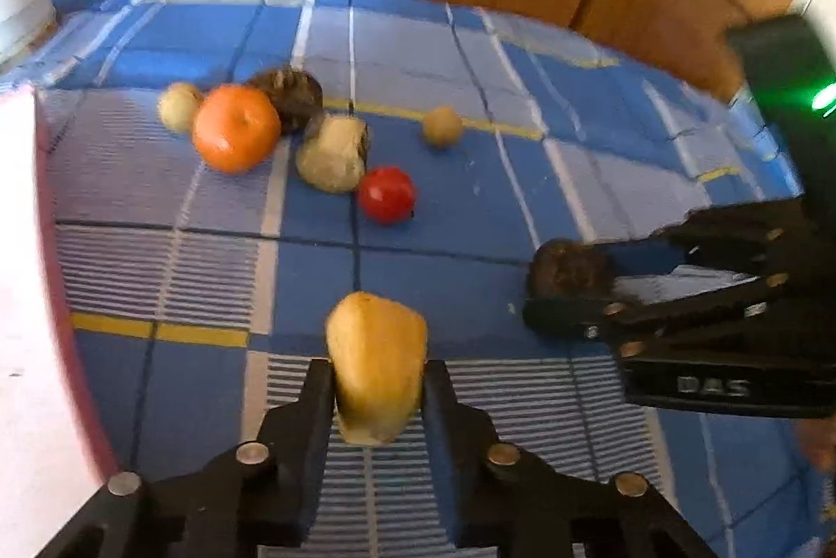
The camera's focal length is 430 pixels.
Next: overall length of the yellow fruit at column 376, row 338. 4.2 centimeters.
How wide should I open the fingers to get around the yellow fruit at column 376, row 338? 2.3 centimeters.
